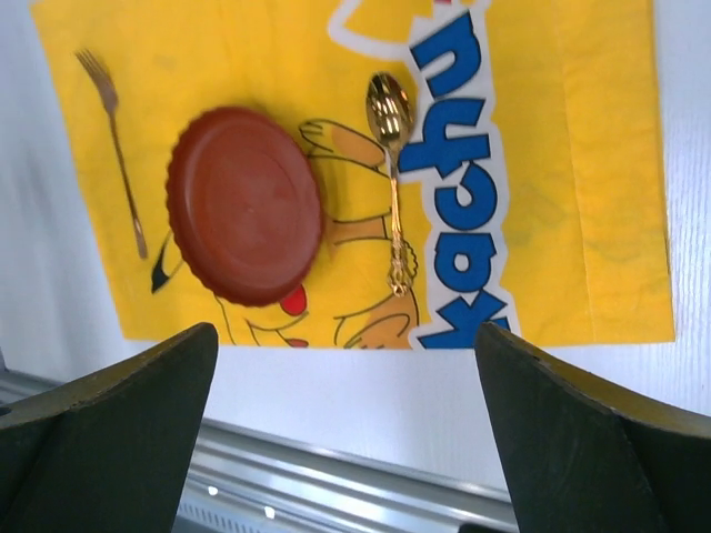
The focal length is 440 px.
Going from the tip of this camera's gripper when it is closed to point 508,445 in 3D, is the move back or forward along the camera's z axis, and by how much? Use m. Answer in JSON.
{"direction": "back", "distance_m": 0.029}

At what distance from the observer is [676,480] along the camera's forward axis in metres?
0.059

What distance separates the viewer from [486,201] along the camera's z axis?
0.300 meters

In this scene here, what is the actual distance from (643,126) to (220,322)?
39.0 cm

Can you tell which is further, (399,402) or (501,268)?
(399,402)

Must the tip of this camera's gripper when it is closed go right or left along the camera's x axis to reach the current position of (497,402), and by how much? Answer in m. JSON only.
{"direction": "right", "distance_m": 0.046}

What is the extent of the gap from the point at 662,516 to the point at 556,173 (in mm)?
248

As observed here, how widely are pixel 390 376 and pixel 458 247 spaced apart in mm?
129

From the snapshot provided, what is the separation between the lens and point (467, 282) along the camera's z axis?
12.60 inches

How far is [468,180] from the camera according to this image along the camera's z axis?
302mm

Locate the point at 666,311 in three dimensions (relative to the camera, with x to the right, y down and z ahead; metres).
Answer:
(0.193, 0.026, 0.267)

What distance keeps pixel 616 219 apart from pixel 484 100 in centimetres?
11.2

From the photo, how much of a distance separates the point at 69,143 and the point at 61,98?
0.160 ft

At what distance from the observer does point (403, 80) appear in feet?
1.004

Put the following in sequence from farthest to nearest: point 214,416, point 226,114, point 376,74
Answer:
point 214,416
point 226,114
point 376,74

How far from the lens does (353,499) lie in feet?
1.390

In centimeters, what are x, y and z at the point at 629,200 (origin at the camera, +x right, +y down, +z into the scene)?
(16.7, -4.2, 26.2)

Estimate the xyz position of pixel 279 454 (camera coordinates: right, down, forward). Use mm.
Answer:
(-80, 195, 459)

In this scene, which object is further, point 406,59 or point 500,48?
point 406,59

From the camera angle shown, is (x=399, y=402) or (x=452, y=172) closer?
(x=452, y=172)

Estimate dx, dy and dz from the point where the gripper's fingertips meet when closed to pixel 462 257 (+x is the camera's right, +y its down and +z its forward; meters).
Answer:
(0.082, -0.030, 0.168)

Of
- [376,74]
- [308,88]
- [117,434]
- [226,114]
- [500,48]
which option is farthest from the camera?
[226,114]

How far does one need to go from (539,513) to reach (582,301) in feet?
0.720

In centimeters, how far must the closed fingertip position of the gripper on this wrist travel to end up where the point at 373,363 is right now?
23.6

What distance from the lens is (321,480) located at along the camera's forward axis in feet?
1.438

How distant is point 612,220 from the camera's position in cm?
26.8

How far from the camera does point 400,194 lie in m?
0.327
